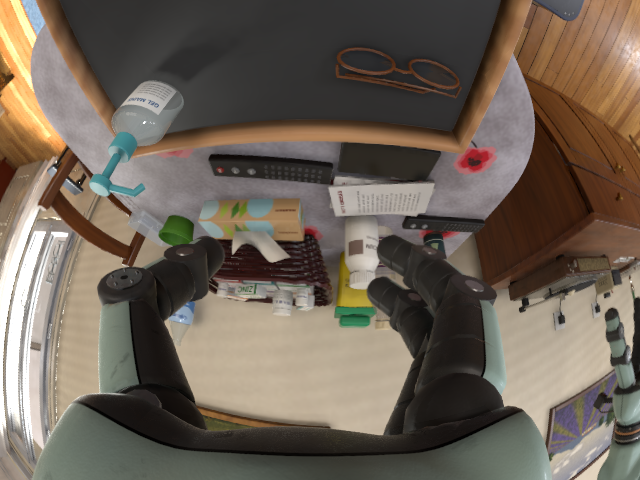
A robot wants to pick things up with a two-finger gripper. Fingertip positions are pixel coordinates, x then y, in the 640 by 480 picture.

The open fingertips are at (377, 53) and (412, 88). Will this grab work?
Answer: No

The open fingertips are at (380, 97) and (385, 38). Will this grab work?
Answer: Yes

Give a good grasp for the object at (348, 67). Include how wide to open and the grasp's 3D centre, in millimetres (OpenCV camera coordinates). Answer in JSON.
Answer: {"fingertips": [[393, 91], [402, 49]], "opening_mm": 51, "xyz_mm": [77, -166, 193]}

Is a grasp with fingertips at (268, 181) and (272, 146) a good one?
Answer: Yes

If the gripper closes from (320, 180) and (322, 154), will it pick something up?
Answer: No

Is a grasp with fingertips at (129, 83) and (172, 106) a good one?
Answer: Yes

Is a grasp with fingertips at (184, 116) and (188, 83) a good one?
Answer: No

